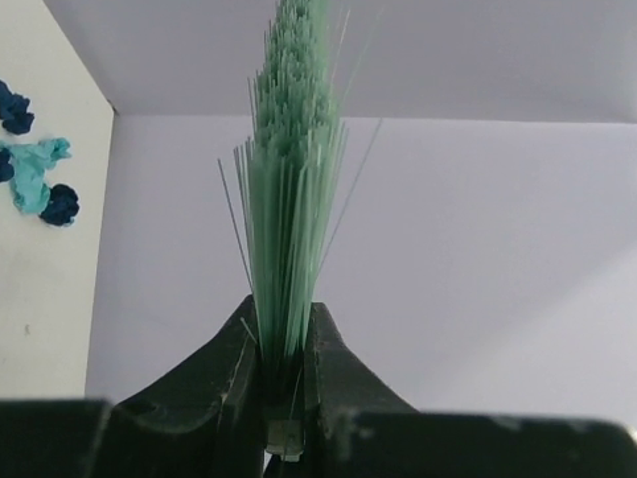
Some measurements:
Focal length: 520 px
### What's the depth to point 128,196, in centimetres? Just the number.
85

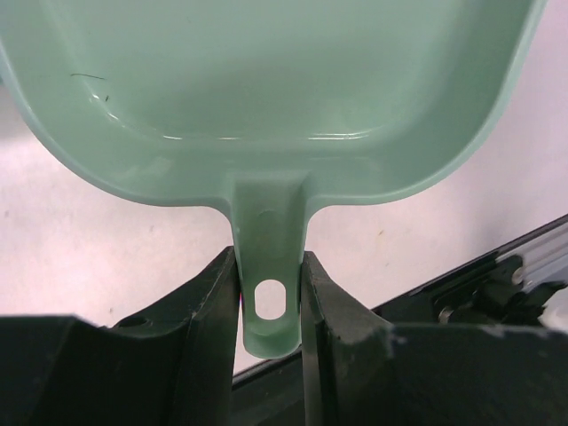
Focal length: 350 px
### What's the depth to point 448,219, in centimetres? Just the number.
52

